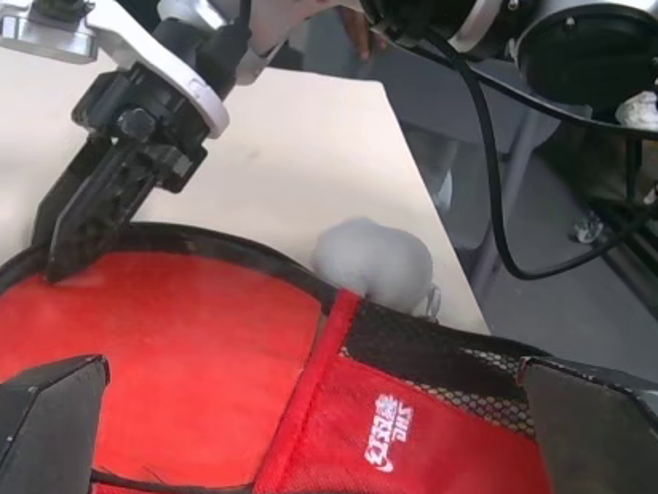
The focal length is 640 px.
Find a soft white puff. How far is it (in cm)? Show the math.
Location: (369, 259)
Opposite edges: (317, 242), (432, 282)
Apparent span = √((432 - 317)² + (282 - 242)²) = 122 px
Real span ≈ 6.9 cm
Depth = focal length × real span / apparent span = 640 × 6.9 / 122 = 36.2 cm
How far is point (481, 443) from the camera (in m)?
0.268
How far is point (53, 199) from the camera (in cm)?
32.7
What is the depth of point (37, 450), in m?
0.073
